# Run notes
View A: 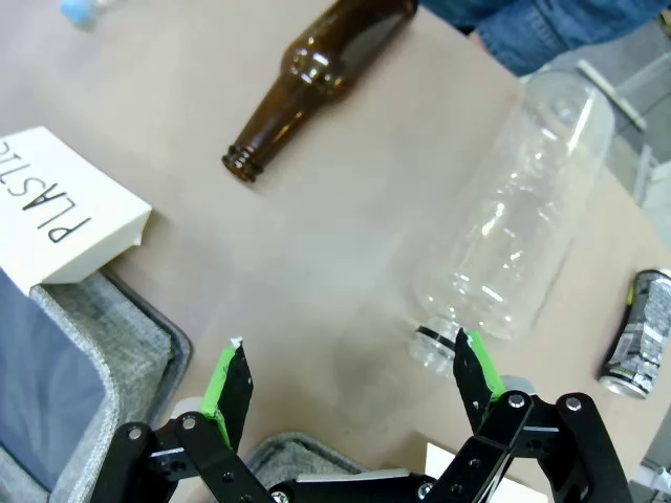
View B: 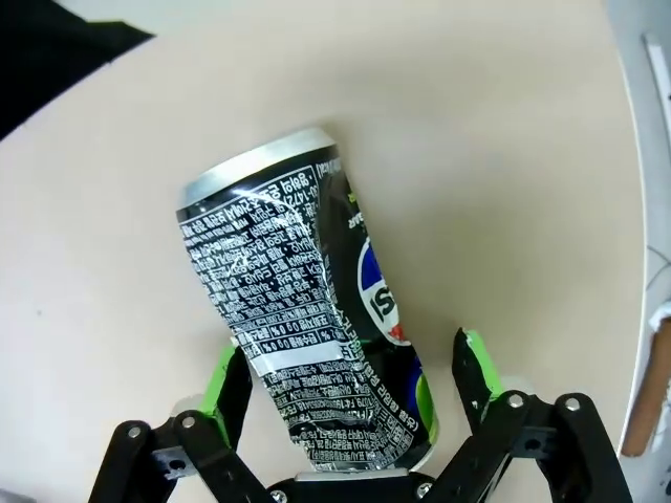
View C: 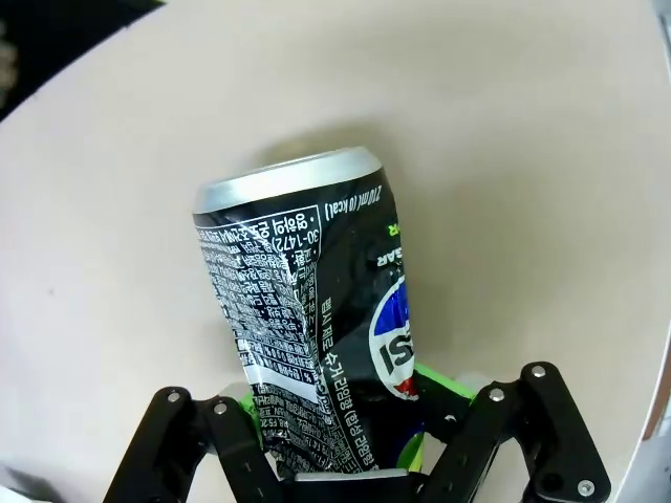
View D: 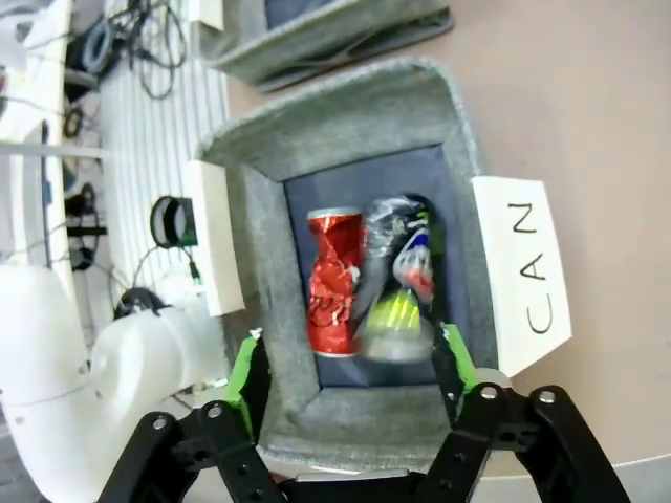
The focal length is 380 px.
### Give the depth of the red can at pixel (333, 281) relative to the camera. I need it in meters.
0.325m

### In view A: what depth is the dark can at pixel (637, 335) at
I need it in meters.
0.243m

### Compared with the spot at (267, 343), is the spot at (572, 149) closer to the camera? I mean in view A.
no

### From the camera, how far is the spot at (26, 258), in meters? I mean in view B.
0.158m

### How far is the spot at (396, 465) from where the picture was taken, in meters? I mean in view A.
0.245m

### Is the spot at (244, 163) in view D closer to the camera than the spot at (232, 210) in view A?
no

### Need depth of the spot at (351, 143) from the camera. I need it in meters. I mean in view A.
0.265m

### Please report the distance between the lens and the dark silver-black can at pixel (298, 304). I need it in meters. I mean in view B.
0.107m

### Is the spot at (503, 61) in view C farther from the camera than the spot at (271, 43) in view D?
no

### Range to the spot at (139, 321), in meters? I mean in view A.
0.201m

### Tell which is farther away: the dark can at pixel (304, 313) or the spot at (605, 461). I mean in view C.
the spot at (605, 461)

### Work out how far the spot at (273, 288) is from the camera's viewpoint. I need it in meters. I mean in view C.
0.096m

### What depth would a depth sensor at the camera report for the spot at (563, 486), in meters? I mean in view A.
0.079m

